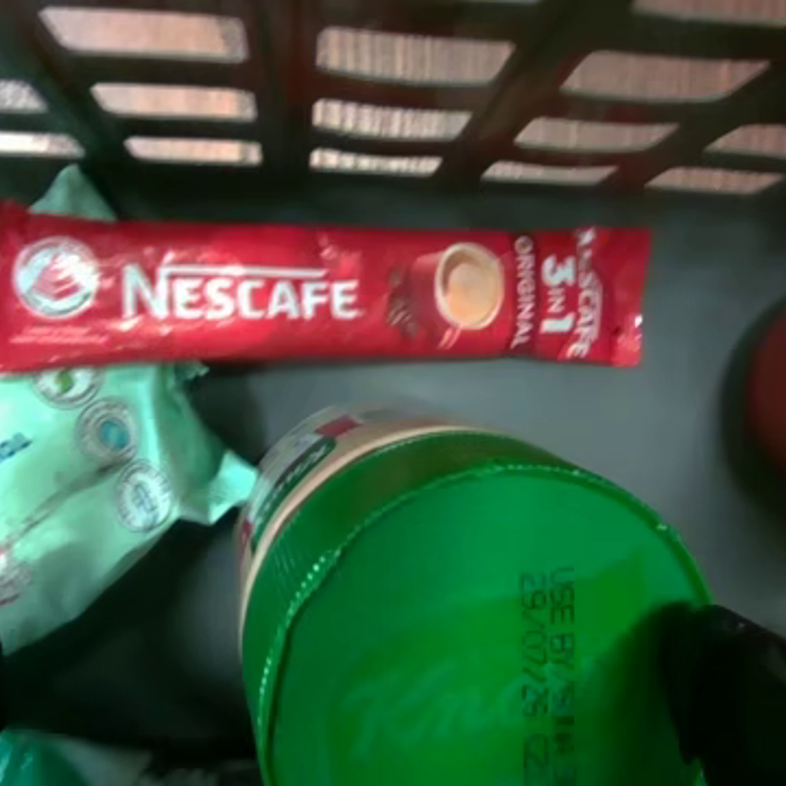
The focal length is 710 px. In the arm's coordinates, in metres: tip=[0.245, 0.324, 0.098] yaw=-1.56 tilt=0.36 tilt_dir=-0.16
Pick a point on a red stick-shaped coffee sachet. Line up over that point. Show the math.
Red stick-shaped coffee sachet: pixel (68, 291)
Where the gripper would land: (341, 644)
Gap right in the picture ~ -0.048 m
Gap up in the picture ~ 0.049 m
Picture right, in the arm's axes = (cos(yaw), sin(yaw)) = (cos(-1.56), sin(-1.56)) = (0.011, -1.000)
Picture up, in the arm's axes = (-sin(yaw), cos(yaw)) = (1.000, 0.011)
Move = gap right * picture right + gap up * picture up = -0.048 * (0.011, -1.000) + 0.049 * (1.000, 0.011) = (0.048, 0.049) m
Target = tip + move = (0.245, 0.324) + (0.048, 0.049) = (0.293, 0.373) m
Length of the move = sqrt(0.048**2 + 0.049**2) = 0.069 m
Lined up before moving (within 0.02 m)? 0.069 >= 0.02, so no
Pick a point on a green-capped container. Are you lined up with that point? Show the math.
Green-capped container: pixel (461, 575)
Where the gripper would land: (341, 644)
Gap right in the picture ~ 0.015 m
Gap up in the picture ~ 0.012 m
Picture right, in the arm's axes = (cos(yaw), sin(yaw)) = (cos(-1.56), sin(-1.56)) = (0.011, -1.000)
Picture up, in the arm's axes = (-sin(yaw), cos(yaw)) = (1.000, 0.011)
Move = gap right * picture right + gap up * picture up = 0.015 * (0.011, -1.000) + 0.012 * (1.000, 0.011) = (0.012, -0.015) m
Target = tip + move = (0.245, 0.324) + (0.012, -0.015) = (0.257, 0.309) m
Length of the move = sqrt(0.012**2 + (-0.015)**2) = 0.019 m
Lined up (within 0.02 m)? 0.019 < 0.02, so yes
